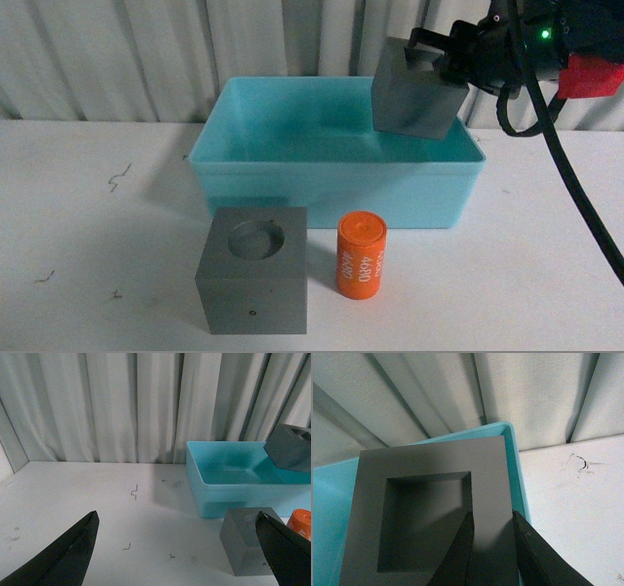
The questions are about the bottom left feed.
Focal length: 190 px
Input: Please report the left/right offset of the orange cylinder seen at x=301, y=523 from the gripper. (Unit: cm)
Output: Right by 24.9 cm
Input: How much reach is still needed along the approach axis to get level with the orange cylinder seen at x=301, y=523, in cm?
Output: About 17.1 cm
